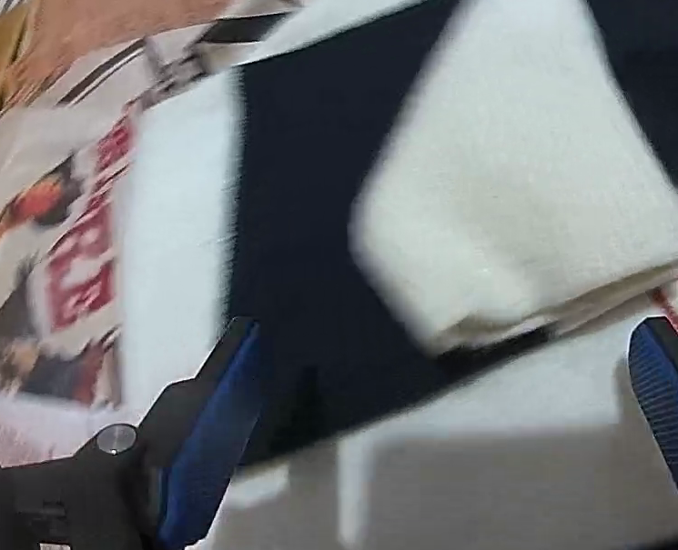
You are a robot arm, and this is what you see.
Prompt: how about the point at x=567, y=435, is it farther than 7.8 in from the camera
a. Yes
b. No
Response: b

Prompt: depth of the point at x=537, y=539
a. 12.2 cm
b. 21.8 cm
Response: a

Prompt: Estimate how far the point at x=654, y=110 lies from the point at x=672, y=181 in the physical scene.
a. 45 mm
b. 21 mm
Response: b

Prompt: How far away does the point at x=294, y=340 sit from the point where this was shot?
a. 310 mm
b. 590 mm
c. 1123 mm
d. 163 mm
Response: d

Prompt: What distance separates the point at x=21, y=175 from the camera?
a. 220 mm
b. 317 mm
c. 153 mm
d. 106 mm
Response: b

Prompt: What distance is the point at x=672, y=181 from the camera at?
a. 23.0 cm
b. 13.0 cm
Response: b

